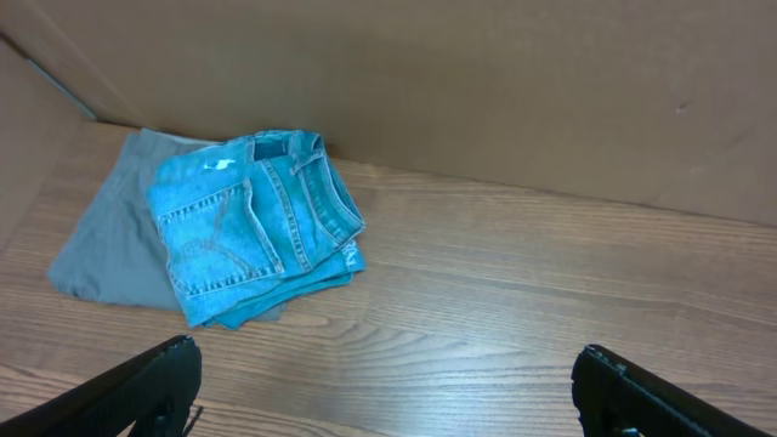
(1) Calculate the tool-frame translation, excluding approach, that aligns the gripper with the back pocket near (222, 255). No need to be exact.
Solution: It's 21 cm to the left and 18 cm down.
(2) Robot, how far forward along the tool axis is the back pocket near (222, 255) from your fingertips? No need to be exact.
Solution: About 34 cm.
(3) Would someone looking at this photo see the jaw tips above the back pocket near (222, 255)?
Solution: No.
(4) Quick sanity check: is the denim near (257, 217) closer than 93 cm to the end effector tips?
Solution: Yes
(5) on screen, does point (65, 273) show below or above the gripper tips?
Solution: Point (65, 273) appears above the gripper tips in the photo.
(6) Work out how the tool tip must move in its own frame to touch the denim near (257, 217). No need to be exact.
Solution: In the end effector's own frame, reaching the denim near (257, 217) takes a move of 17 cm to the left, 14 cm down and 37 cm forward.
